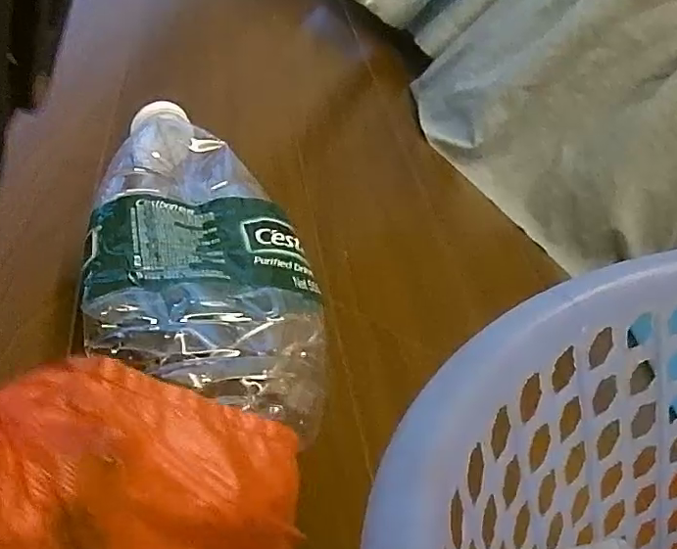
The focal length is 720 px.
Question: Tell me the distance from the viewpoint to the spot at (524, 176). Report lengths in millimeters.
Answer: 793mm

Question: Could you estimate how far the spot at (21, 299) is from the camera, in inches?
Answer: 10.7in

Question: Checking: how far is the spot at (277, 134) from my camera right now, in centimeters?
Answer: 53.4cm

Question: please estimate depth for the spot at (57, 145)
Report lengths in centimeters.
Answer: 35.8cm

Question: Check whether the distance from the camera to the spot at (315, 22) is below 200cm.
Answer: Yep

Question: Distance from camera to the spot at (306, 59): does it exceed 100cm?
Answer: Nope

